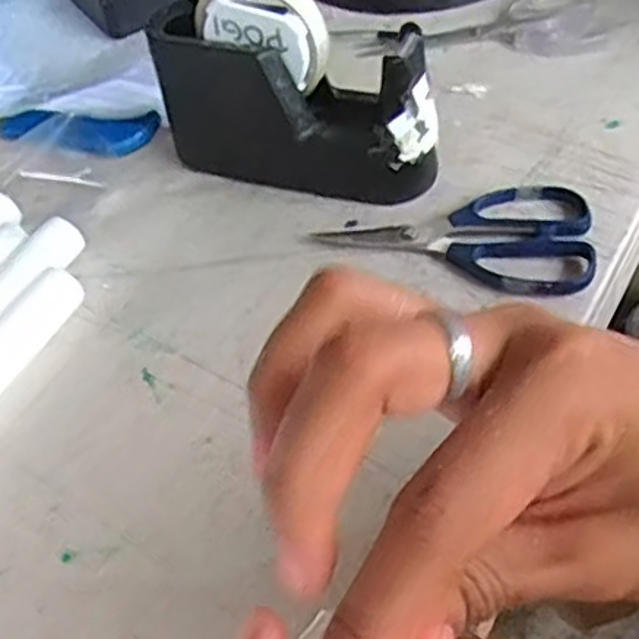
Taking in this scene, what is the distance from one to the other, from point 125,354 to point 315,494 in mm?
341

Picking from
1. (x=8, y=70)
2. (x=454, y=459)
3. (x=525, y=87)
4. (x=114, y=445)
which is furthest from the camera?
(x=8, y=70)

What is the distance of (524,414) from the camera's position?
0.165m

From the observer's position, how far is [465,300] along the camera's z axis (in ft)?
1.597

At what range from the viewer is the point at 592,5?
0.651 metres

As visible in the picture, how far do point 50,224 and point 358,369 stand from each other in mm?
416

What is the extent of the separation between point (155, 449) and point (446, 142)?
296 mm

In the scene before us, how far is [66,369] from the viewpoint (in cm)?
48.2

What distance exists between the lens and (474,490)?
0.524 feet

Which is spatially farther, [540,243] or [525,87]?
[525,87]

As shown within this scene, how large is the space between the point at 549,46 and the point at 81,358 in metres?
0.414

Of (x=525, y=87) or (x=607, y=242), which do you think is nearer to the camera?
(x=607, y=242)

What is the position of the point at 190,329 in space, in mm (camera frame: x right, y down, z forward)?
(-76, 6, 492)

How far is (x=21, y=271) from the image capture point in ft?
1.685

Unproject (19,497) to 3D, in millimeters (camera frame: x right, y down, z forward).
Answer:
(-154, 92, 431)

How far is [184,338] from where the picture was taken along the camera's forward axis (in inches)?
19.24

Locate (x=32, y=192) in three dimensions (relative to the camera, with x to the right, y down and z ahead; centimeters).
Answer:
(-20.5, -9.1, 59.2)

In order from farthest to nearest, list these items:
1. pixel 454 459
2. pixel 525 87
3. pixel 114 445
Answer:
pixel 525 87, pixel 114 445, pixel 454 459

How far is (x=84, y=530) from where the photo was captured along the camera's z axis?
41.5 centimetres

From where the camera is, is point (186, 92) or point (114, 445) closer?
point (114, 445)

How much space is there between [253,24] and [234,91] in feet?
0.146

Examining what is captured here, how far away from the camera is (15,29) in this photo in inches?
28.89

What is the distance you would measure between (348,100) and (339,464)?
0.422 metres
